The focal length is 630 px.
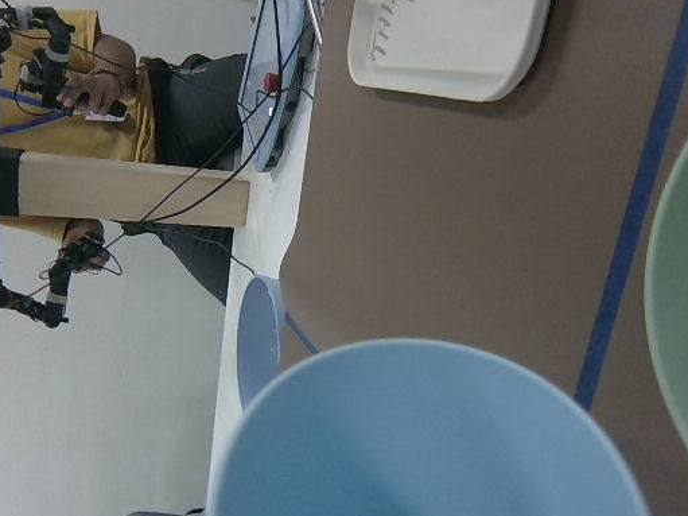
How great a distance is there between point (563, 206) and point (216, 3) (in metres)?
2.248

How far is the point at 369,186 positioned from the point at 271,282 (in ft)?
0.996

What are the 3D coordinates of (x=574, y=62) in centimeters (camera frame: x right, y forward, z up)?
(10.4, 28.3, 8.8)

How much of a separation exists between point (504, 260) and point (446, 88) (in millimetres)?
110

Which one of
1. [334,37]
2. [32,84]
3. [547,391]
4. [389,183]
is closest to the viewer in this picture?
[547,391]

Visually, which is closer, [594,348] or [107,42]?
[594,348]

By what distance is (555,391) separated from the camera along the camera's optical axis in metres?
0.164

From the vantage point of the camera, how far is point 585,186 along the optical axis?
27.3 centimetres

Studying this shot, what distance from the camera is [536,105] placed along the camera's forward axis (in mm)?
305

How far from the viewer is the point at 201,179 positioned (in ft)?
3.820

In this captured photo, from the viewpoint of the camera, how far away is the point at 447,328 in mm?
369

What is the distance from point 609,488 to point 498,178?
8.12 inches

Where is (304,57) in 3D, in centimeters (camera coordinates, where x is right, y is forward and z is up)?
(-5.6, 90.3, 28.7)

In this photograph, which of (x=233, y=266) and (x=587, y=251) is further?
(x=233, y=266)

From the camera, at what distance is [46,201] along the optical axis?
109.0 cm

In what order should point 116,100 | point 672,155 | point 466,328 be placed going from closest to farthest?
point 672,155
point 466,328
point 116,100

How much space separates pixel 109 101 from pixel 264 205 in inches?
21.00

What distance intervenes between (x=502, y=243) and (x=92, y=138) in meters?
1.359

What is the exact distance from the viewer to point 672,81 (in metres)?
0.235

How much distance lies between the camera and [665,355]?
17.0 cm

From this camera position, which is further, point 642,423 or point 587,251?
point 587,251

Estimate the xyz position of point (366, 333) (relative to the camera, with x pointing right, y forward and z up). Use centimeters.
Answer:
(1.7, 47.2, -5.7)

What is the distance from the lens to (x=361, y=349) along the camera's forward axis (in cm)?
18.4
